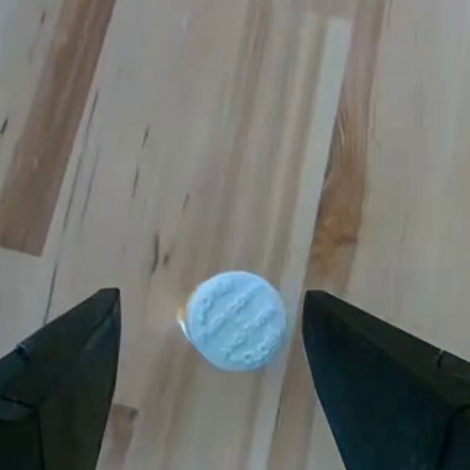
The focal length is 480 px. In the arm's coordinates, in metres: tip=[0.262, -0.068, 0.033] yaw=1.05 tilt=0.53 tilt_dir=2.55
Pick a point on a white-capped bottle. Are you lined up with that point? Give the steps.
White-capped bottle: pixel (233, 319)
Where the gripper would land: (221, 314)
Offset right in the image ≈ 0.000 m
Offset up in the image ≈ -0.001 m
Image right, in the arm's axes = (cos(yaw), sin(yaw)) = (cos(1.05), sin(1.05)) = (0.498, 0.867)
Image up, in the arm's axes = (-sin(yaw), cos(yaw)) = (-0.867, 0.498)
Move = offset right × image right + offset up × image up = 0.000 × (0.498, 0.867) + (-0.001) × (-0.867, 0.498) = (0.001, 0.000) m
Goal = tip + move = (0.262, -0.068) + (0.001, 0.000) = (0.263, -0.068) m
Length of the move = √(0.001² + 0.000²) = 0.001 m
Lined up (within 0.02 m)? 0.001 < 0.02, so yes
